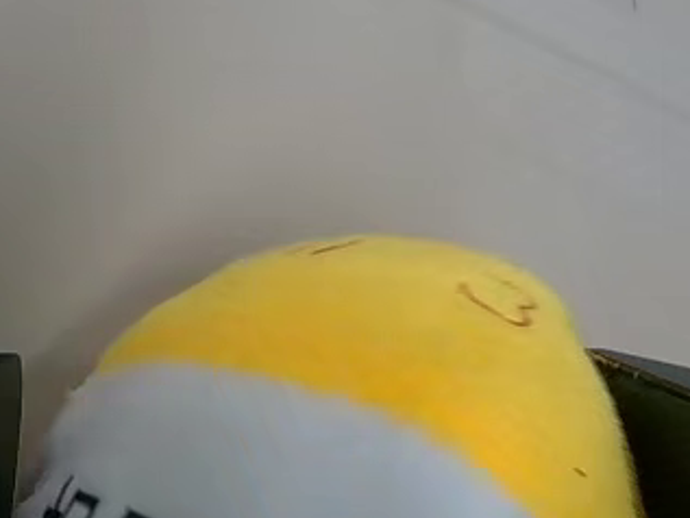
[request] Is point 201,386 less than 10 centimetres from the camera? Reply YES or NO.
[reply] YES
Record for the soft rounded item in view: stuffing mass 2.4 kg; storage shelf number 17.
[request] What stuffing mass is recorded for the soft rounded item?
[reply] 2.4 kg
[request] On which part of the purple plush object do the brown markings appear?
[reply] The plush object is not purple; the brown markings appear on its yellow part.
[request] So which is further, point 469,344 or point 62,303? Tell me briefly.
[reply] I'd go with point 62,303.
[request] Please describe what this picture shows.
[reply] The picture shows a close view of a rounded, soft-looking yellow and white object with thin brown markings, set against a plain greyish wall or surface, with dark objects at the left and right edges.
[request] Measure the egg plush seen at 349,512 to point 469,344, straight line. Tell me briefly.
[reply] Roughly 2.0 centimetres.
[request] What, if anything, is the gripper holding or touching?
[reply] Possibly the soft object; contact is unclear.
[request] please estimate depth for the egg plush seen at 349,512
Tell me briefly.
[reply] Maybe 6.4 centimetres.
